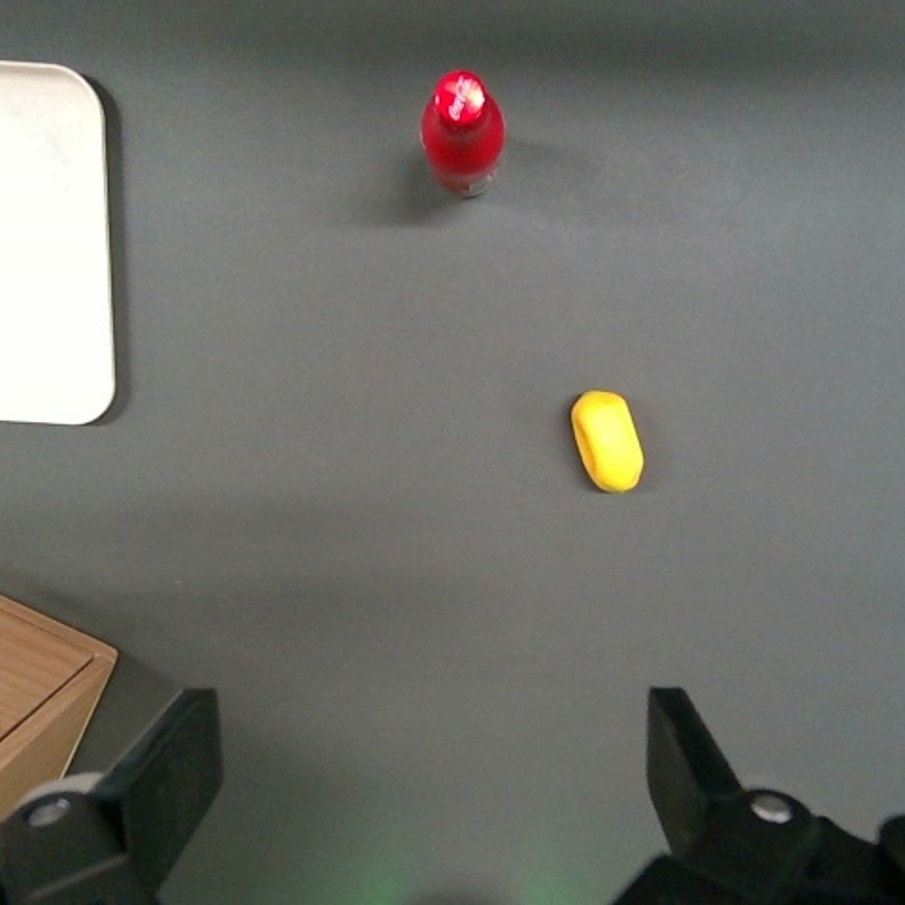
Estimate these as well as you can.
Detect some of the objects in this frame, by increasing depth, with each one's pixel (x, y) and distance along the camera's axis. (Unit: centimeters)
- red bottle: [462, 129], 39.5 cm
- yellow object: [609, 449], 54.8 cm

